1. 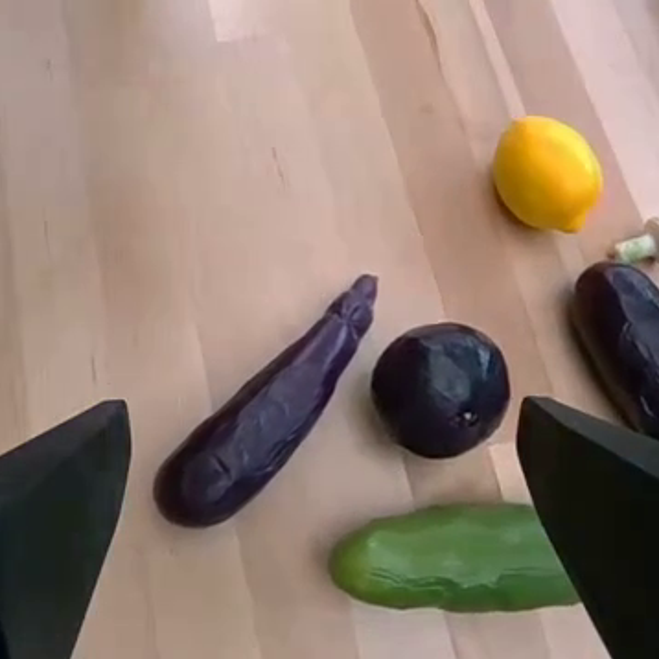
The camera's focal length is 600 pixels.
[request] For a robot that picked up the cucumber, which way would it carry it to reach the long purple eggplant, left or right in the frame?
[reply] left
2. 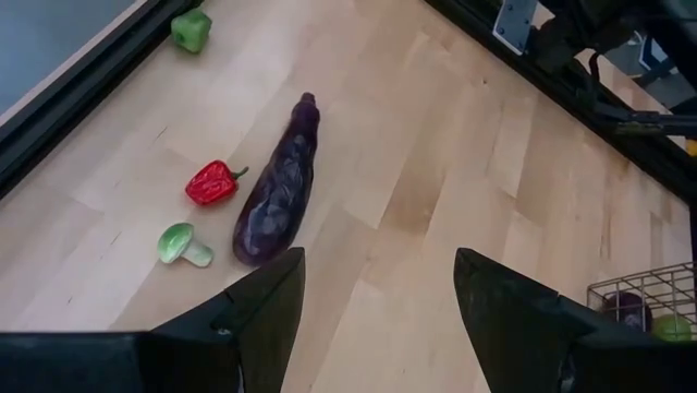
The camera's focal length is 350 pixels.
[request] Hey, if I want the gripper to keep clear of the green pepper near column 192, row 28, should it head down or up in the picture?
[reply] down
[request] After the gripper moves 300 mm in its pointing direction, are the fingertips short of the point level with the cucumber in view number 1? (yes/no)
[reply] no
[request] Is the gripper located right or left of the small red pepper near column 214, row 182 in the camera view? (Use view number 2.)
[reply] right
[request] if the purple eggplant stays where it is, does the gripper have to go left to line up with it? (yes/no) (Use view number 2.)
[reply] yes
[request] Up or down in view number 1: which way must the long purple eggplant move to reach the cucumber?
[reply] down
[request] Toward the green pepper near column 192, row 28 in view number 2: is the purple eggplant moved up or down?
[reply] up
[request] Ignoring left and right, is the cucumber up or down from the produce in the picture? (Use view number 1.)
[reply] down
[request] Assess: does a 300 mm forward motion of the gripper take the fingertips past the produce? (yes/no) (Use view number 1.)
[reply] yes
